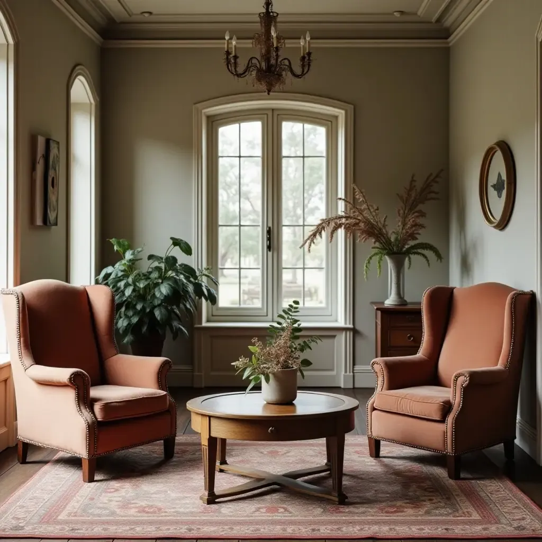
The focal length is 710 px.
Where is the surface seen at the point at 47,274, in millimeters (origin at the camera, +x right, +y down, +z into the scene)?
(-1571, 24, 4992)

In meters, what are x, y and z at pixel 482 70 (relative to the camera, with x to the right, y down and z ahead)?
(1.58, -1.49, 5.29)

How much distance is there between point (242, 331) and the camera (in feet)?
20.8

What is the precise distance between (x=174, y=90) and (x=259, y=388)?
109 inches

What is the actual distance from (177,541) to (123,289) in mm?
2850

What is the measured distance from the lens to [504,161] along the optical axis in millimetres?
4684

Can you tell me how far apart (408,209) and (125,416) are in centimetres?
306

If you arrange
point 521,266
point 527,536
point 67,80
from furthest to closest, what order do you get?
point 67,80
point 521,266
point 527,536

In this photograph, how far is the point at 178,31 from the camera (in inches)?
246

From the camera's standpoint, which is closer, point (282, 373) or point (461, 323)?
point (282, 373)

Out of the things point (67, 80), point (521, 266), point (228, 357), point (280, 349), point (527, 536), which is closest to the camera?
point (527, 536)

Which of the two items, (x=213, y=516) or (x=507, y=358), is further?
(x=507, y=358)

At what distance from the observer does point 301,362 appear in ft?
12.2

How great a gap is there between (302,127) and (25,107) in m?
2.73

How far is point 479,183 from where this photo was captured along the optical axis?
5.21m

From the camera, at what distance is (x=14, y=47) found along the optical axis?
4.38 metres

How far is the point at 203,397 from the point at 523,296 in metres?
1.95

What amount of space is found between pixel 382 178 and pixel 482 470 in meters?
3.03

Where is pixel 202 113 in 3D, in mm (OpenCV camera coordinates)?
(-609, -1399, 6316)

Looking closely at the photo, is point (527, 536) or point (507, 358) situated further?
point (507, 358)

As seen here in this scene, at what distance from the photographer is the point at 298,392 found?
3.99 meters

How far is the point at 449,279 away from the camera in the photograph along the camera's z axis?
6285 mm

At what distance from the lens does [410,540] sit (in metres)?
3.01
